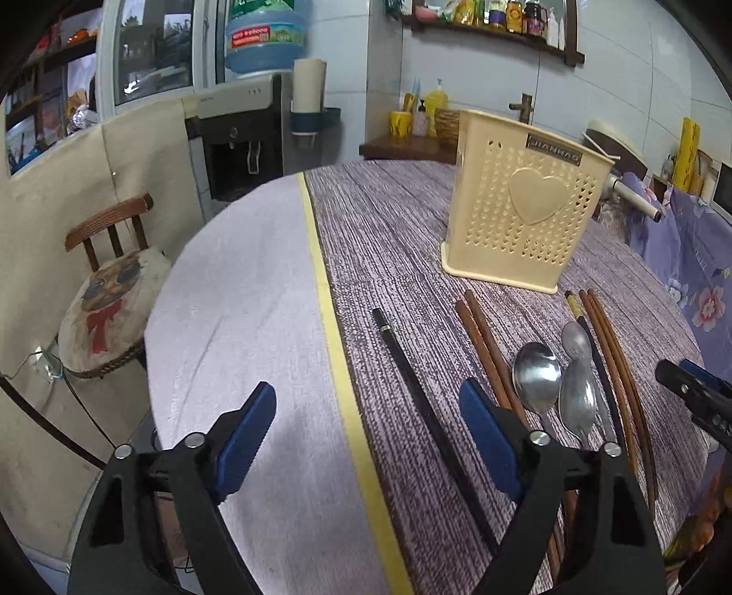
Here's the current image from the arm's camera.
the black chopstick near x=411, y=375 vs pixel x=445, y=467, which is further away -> black chopstick near x=411, y=375
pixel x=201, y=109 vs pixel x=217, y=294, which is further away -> pixel x=201, y=109
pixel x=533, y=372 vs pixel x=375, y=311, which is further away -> pixel x=375, y=311
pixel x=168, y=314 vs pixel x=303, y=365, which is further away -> pixel x=168, y=314
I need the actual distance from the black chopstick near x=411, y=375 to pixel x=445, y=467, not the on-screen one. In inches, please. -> 2.4
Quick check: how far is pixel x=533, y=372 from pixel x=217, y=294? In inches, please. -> 10.1
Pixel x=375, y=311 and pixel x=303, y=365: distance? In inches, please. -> 2.8
